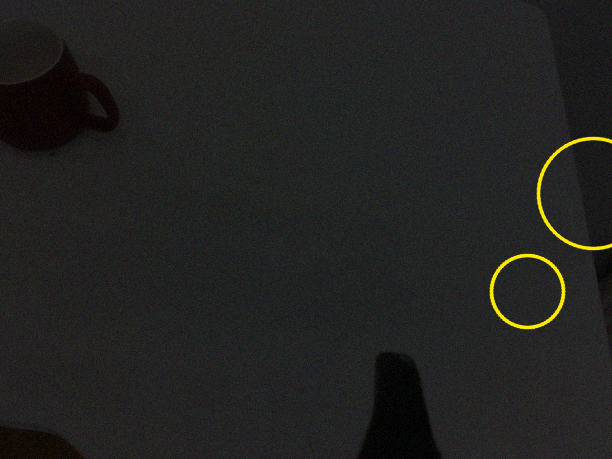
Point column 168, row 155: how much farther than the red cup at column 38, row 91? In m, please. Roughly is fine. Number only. 0.09
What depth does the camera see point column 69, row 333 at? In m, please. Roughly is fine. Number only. 0.47
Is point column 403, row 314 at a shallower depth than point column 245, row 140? Yes
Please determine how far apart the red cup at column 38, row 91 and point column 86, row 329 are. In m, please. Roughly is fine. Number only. 0.20
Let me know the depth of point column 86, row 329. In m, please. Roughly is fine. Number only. 0.48
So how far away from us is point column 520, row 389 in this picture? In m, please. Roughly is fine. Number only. 0.48
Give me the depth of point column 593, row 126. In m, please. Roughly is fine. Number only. 0.79
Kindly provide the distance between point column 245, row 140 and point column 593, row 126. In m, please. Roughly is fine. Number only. 0.49
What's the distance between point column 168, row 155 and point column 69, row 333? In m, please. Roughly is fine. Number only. 0.19
